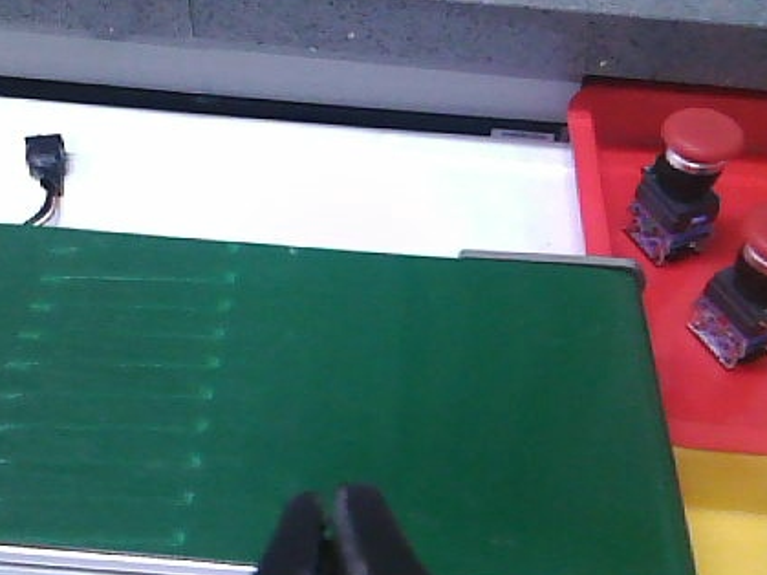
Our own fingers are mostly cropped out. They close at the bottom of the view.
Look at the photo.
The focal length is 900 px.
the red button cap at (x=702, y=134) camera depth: 43 centimetres.
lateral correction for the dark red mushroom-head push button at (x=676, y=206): Right.
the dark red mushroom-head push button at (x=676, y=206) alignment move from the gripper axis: Right by 17 centimetres, down by 4 centimetres.
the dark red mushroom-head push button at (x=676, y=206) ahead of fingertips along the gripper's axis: 35 centimetres.
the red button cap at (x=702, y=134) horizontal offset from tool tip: Right by 17 centimetres.
